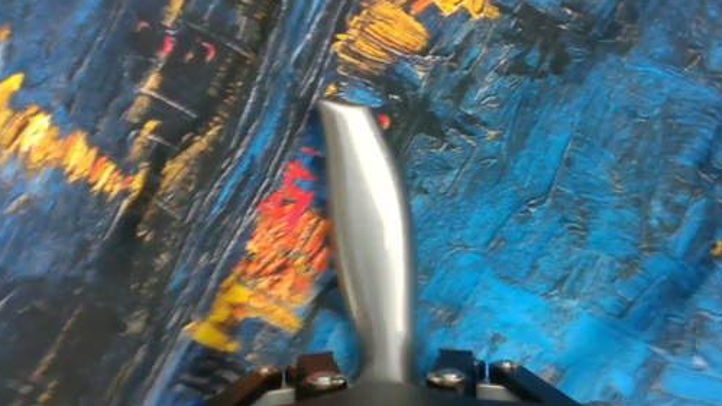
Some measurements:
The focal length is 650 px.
> Checking: how far is pixel (112, 65) from my camera right now (cm)?
~27.4 cm.
> Measure the straight-line distance from pixel (112, 65) to pixel (408, 139). I need it in cm.
~12.5 cm.
> distance camera pixel (258, 236)
I need it in cm.
~27.3 cm.
> From where this photo was taken, how far away is pixel (361, 65) (cm)?
~27.0 cm.
> does the camera sit more than 20 cm from pixel (408, 139)
Yes or no?
Yes.
> Please compute the straight-line distance between pixel (31, 341) and pixel (361, 65). I need it in cm.
~17.5 cm.
